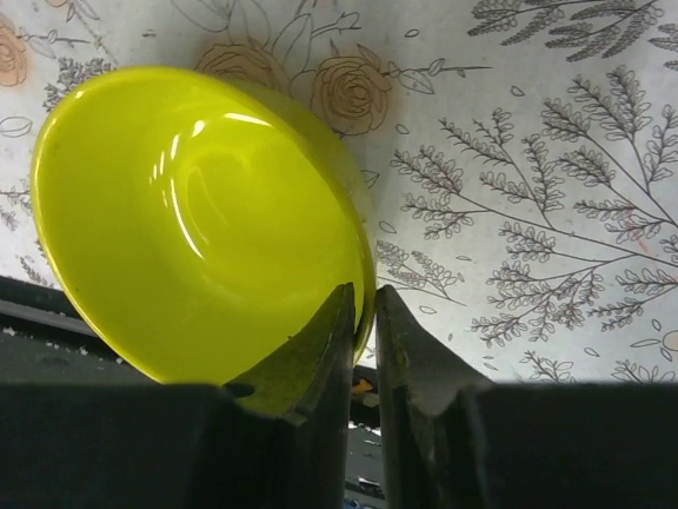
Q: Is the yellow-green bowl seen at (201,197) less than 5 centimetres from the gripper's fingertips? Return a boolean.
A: false
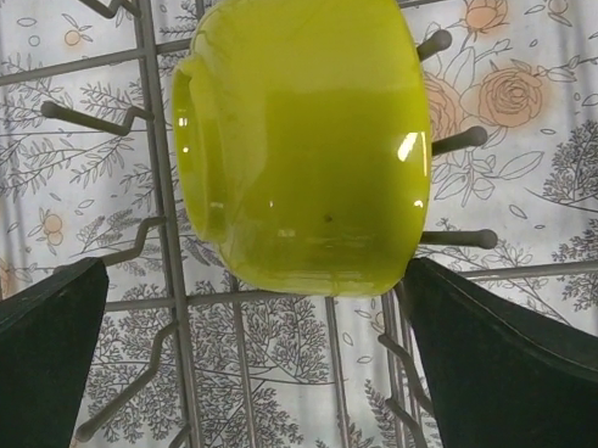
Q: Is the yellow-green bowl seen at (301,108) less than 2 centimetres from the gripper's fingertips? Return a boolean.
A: false
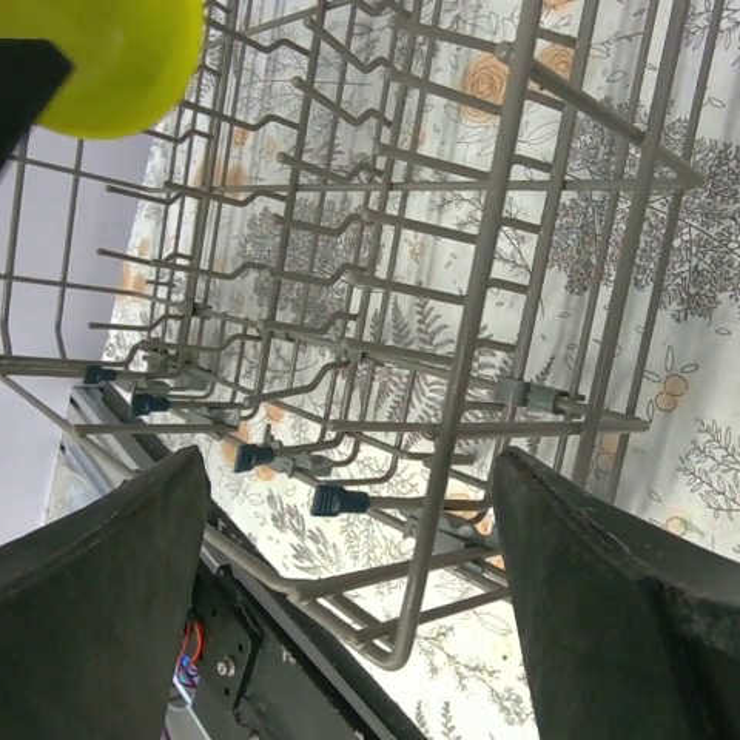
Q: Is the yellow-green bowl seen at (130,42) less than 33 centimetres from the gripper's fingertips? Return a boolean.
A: true
